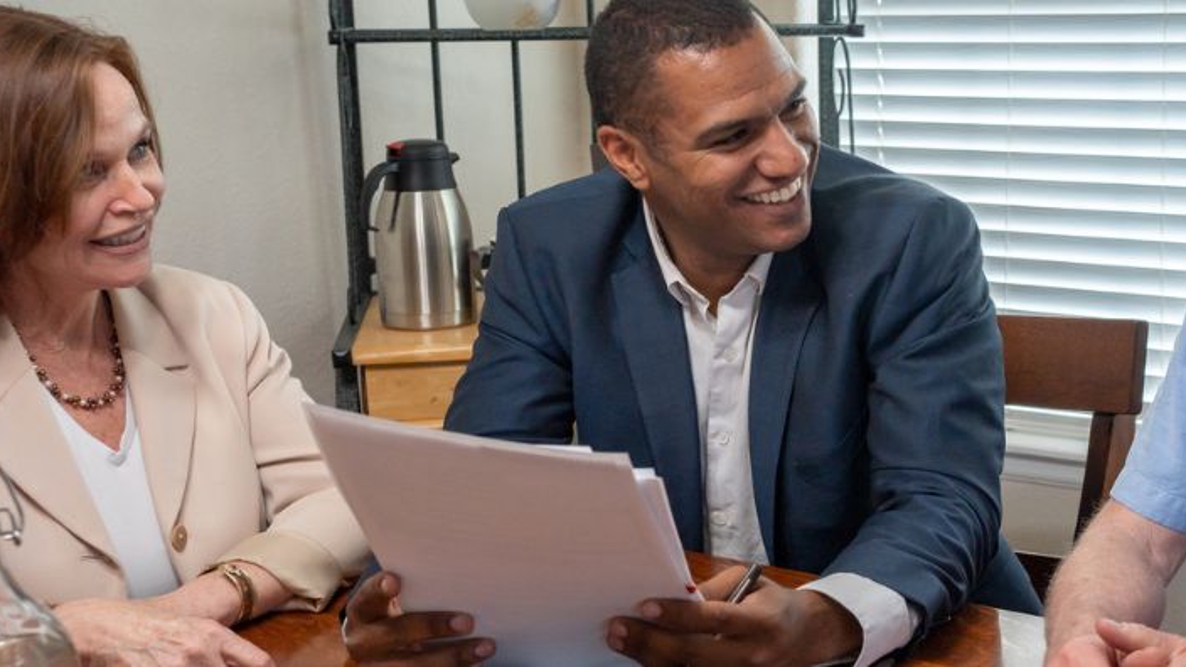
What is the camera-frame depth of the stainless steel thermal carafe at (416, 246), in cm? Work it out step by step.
Edge pixels: (412, 139), (431, 330)
Physical span parallel to the image plane ≈ 31.2 cm
Span in the image = √((431 − 412)² + (330 − 139)²) = 192 px
Focal length ≈ 1600 px
Distance from the camera = focal length × physical span / span in the image = 1600 × 31.2 / 192 = 260.0 cm
